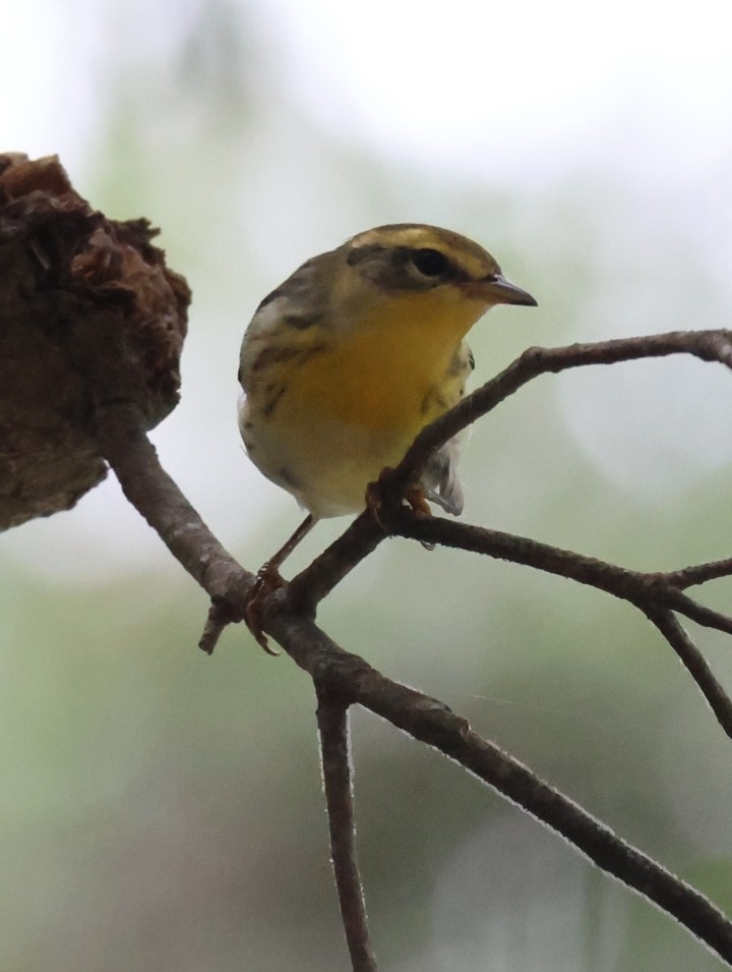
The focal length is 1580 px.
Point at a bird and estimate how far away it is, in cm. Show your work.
Location: (363, 366)
Opposite edges: (247, 620), (445, 229)
Size in the image = √((445 − 247)² + (620 − 229)²) = 438 px
True size ≈ 6.8 cm
Distance from the camera = focal length × true size ÷ size in the image = 1580 × 6.8 ÷ 438 = 24.5 cm
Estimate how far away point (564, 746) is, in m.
0.259
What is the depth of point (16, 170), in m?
0.249
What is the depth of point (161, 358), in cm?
25.9
